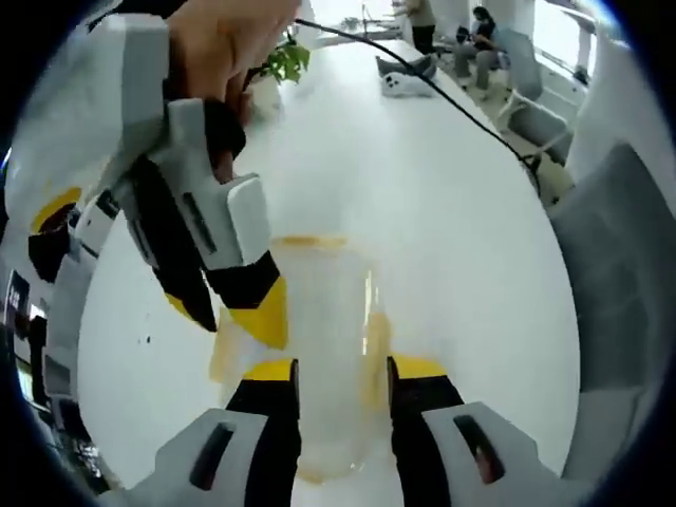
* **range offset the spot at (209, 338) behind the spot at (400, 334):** 3.1 cm
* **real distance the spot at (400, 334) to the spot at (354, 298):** 5.7 cm
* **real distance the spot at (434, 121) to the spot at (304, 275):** 35.9 cm
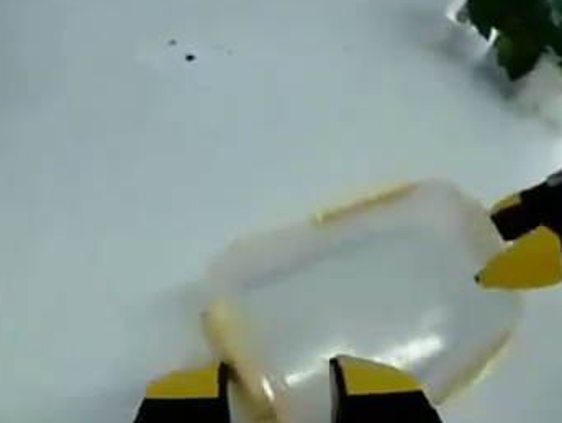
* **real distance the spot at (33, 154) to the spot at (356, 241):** 25.2 cm
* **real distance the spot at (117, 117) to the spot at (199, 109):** 7.0 cm
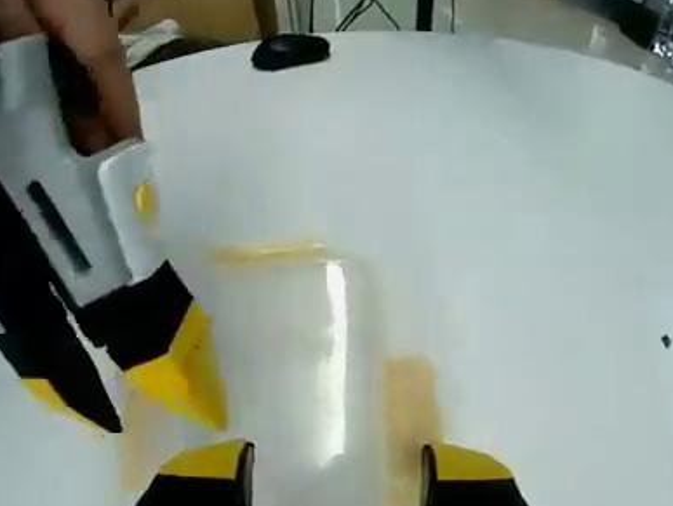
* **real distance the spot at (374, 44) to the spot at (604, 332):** 44.8 cm
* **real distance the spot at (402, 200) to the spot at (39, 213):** 25.3 cm
